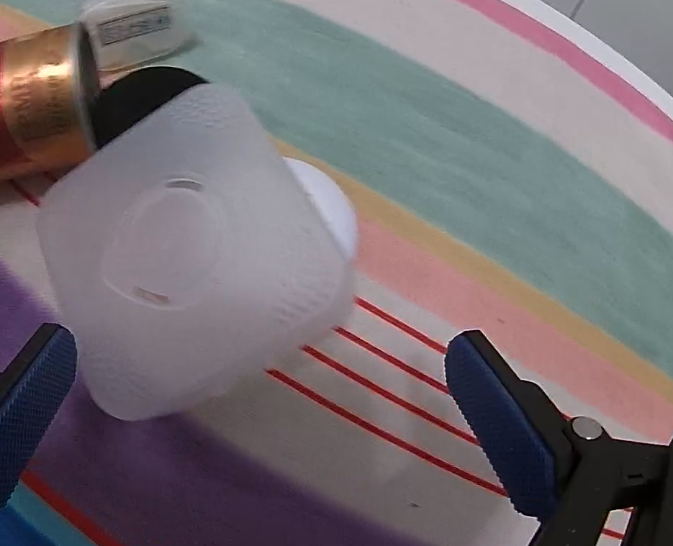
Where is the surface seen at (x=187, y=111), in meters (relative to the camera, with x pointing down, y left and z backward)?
(-0.045, 0.041, -0.112)

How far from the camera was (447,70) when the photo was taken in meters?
0.210

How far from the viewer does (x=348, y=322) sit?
15.4 cm

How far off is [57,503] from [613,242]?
0.260m

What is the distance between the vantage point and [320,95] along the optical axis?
7.34 inches

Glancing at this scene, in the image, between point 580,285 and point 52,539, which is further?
point 580,285

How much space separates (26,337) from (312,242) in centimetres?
10.6

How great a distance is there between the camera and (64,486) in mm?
113

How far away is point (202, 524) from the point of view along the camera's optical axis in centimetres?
12.0

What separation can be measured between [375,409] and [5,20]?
27.1 centimetres

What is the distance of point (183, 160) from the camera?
11.2 cm

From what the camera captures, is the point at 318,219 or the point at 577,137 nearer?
the point at 318,219

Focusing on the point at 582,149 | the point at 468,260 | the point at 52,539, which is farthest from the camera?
the point at 582,149

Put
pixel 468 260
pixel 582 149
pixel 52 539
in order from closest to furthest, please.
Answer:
pixel 52 539, pixel 468 260, pixel 582 149

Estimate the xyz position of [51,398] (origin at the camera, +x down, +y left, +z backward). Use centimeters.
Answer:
(3.4, 6.7, -8.9)

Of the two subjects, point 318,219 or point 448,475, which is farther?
point 448,475

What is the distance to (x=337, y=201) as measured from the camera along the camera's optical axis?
15.1cm

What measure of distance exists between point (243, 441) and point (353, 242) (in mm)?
75

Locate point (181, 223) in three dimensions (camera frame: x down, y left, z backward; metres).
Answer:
(-0.013, 0.041, -0.111)

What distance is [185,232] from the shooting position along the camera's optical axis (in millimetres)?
110

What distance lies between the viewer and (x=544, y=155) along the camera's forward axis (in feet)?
0.668

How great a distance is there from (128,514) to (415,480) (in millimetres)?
94

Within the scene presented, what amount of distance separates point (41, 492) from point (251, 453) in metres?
0.073
